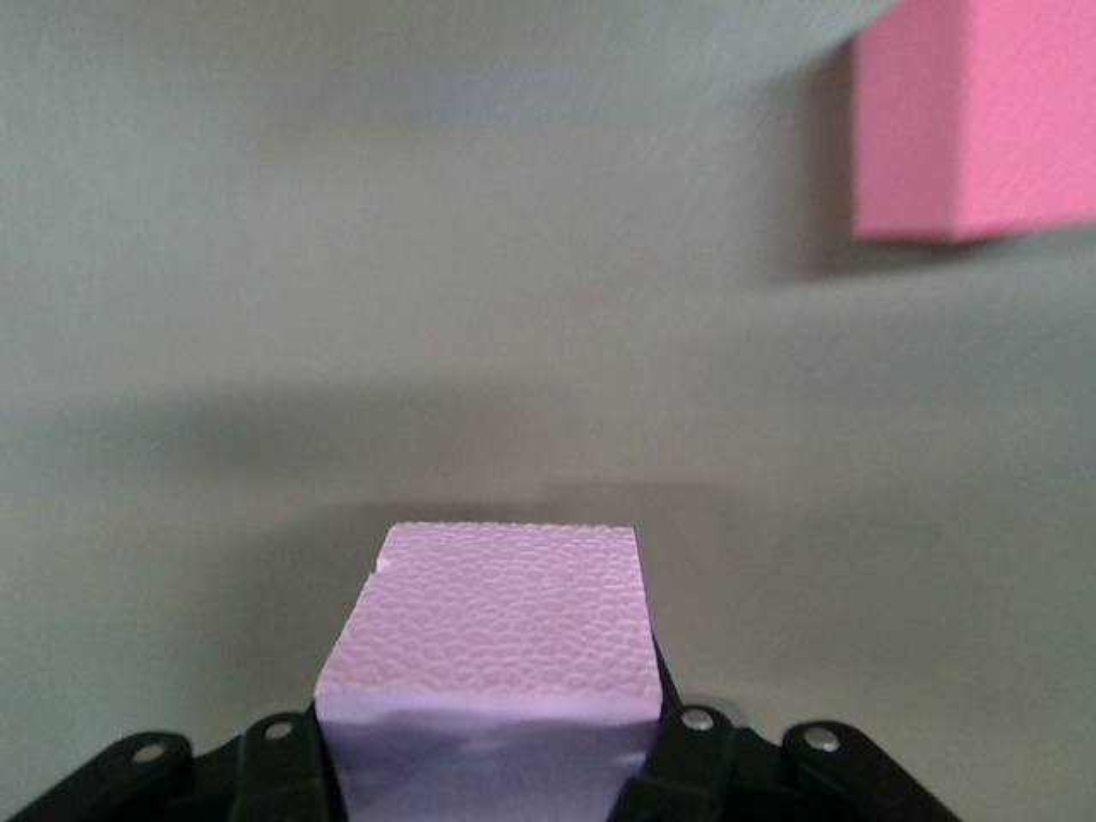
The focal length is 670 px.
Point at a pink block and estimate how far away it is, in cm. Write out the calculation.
Pixel: (488, 689)
Edges: (322, 673), (656, 673)
Apparent size = 656 - 322 = 334 px
True size ≈ 5.8 cm
Distance from the camera = focal length * true size / apparent size = 670 * 5.8 / 334 = 11.6 cm
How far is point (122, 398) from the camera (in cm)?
23.3
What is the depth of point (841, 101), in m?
0.20
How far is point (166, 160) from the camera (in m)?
0.21
